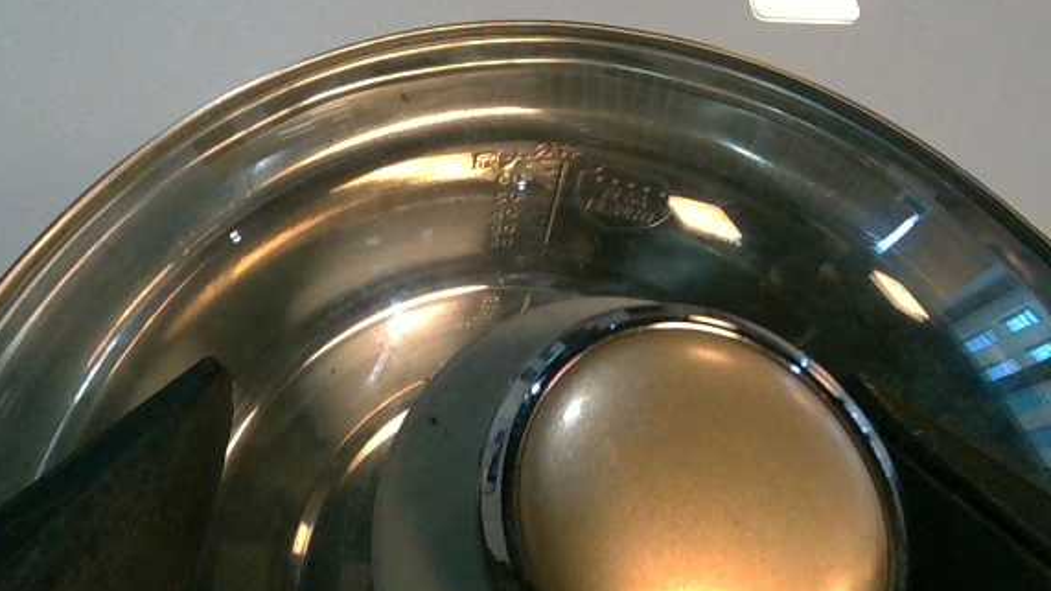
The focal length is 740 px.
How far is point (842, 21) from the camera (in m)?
0.393
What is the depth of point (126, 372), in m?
0.150
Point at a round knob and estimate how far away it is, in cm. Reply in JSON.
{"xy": [696, 498], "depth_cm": 7.2}
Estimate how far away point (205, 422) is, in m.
0.092
